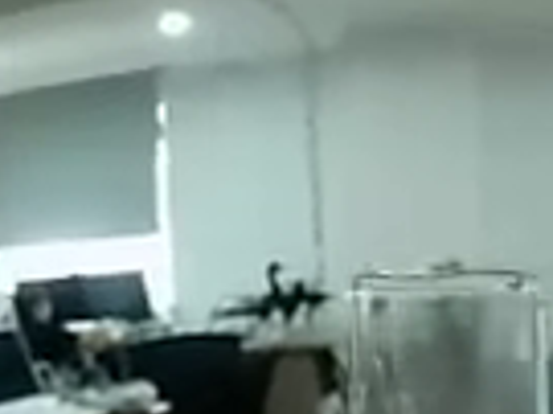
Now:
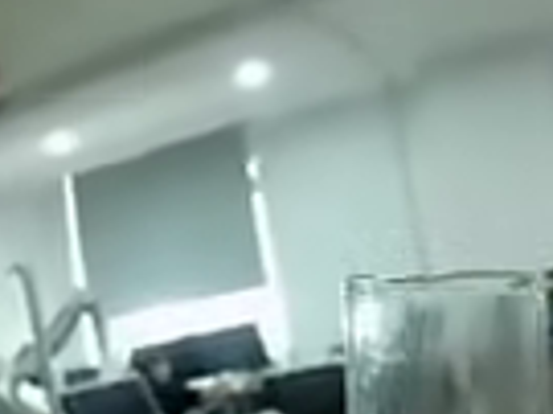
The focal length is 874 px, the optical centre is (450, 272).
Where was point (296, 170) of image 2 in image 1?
[205, 123]
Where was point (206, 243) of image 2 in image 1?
[105, 184]
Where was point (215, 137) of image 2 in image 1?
[128, 79]
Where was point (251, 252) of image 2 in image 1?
[148, 199]
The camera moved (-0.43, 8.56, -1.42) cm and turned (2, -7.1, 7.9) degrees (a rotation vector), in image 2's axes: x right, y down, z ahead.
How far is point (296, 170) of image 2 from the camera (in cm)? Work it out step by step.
Match in image 1: (205, 123)
Lens distortion: too large to triangulate
Depth ≈ 558.8 cm
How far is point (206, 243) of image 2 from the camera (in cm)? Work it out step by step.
Match in image 1: (105, 184)
Lens distortion: too large to triangulate
Depth ≈ 571.2 cm
